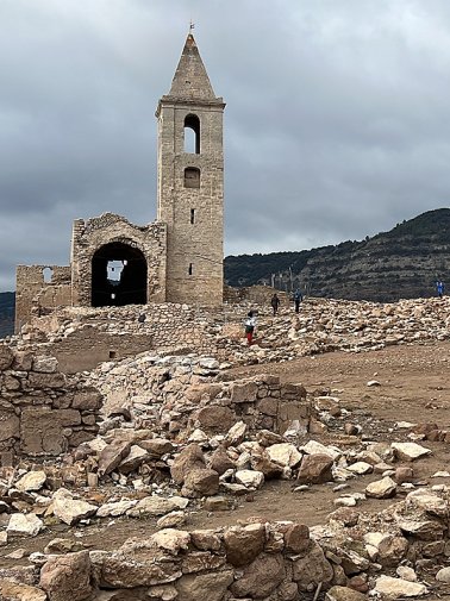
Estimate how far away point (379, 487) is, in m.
7.531
